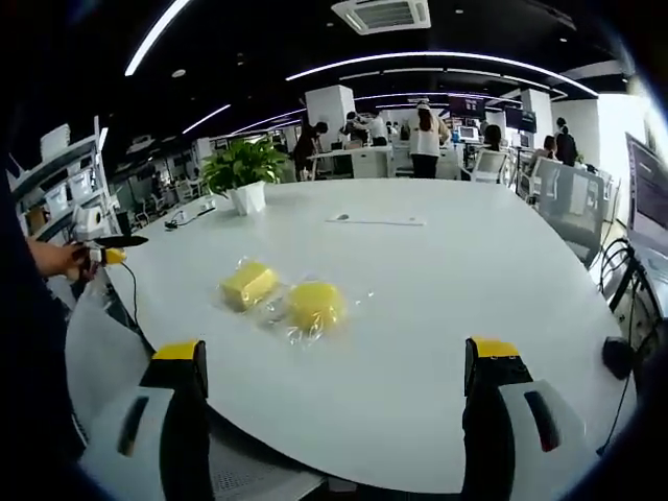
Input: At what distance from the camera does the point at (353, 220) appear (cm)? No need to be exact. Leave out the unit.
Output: 64
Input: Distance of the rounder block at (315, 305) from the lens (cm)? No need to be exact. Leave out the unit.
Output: 31
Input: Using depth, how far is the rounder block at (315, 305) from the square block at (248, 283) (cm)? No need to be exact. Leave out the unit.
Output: 14
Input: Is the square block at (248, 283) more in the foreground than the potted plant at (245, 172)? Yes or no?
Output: yes
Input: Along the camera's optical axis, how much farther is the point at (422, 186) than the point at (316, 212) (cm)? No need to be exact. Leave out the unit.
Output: 14
